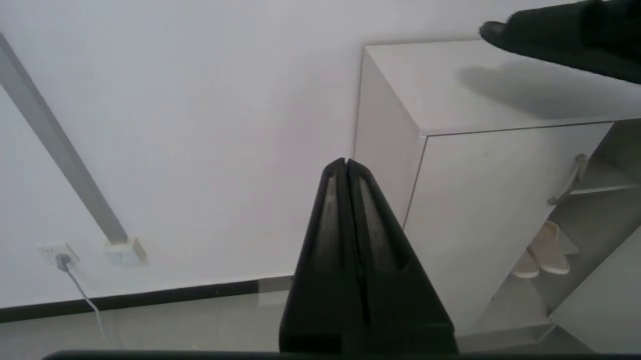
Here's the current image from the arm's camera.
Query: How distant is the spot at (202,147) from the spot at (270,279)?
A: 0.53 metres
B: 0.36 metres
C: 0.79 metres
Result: A
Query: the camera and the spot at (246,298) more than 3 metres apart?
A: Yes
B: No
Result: B
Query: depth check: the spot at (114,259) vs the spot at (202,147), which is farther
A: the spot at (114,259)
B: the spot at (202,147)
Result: A
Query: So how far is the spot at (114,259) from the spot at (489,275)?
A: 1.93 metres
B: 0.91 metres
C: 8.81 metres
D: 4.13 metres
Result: B
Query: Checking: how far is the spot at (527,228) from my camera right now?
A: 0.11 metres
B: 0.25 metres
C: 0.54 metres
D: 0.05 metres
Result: C
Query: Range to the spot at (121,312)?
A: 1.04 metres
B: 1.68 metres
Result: A
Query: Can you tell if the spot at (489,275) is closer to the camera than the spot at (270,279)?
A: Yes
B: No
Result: A
